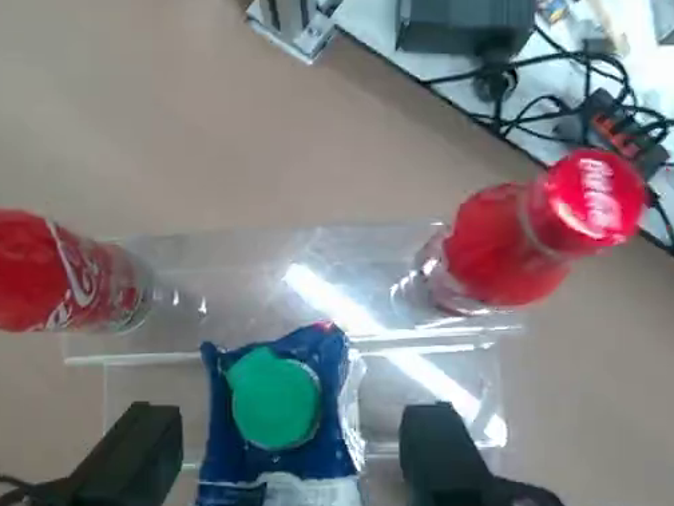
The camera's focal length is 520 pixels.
depth of point (207, 250)
(Unit: millimeters) Leave out the unit.
320
Measure the straight-line distance from point (75, 176) to the milk carton @ (278, 466). (Unit: millimeters) Leave out the unit.
414
From where the camera stands, is the milk carton @ (278, 466) or point (590, 438) closer?
milk carton @ (278, 466)
Let me know the depth of point (75, 176). (Unit: millimeters) Leave out the unit.
488
